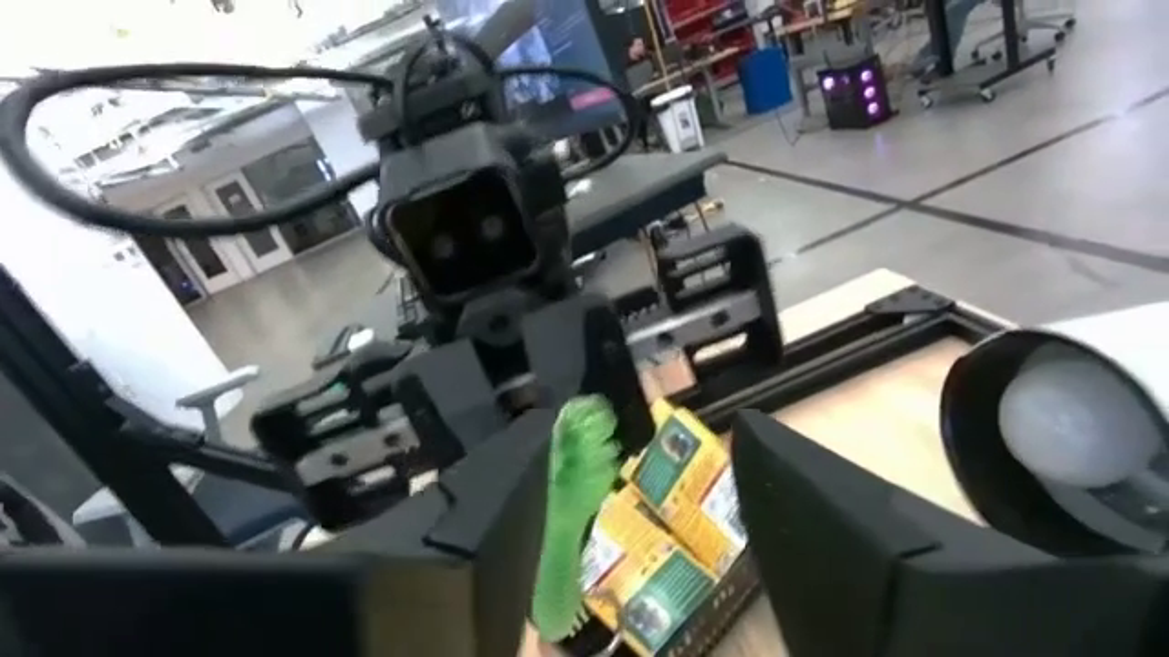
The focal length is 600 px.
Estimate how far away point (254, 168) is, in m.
4.945
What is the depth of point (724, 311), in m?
0.207
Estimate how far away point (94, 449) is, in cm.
48.1
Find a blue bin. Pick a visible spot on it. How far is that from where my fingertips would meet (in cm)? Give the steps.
Where the fingertips would meet: at (642, 432), depth ≈ 10.9 cm
Blue bin: at (764, 79), depth ≈ 534.1 cm
Forward = object depth − fingertip depth = 534.1 − 10.9 = 523.2 cm
Right of the fingertips ≈ 161.0 cm
Down from the fingertips ≈ -230.1 cm
Total distance = √(forward² + right² + down²) = √(523.2² + 161.0² + (-230.1)²) = 593.8 cm
